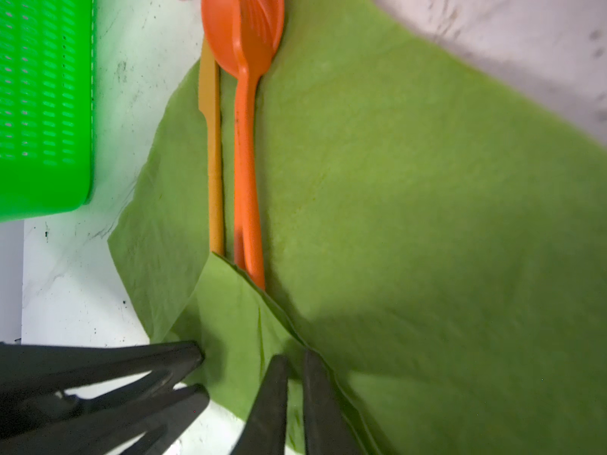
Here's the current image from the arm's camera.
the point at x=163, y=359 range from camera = 10.9 cm
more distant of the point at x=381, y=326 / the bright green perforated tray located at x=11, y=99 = the bright green perforated tray located at x=11, y=99
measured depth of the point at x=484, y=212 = 6.6 cm
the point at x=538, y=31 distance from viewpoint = 6.3 cm
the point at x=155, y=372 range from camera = 11.7 cm
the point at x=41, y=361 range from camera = 9.3 cm
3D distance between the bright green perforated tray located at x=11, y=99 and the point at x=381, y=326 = 27.4 cm
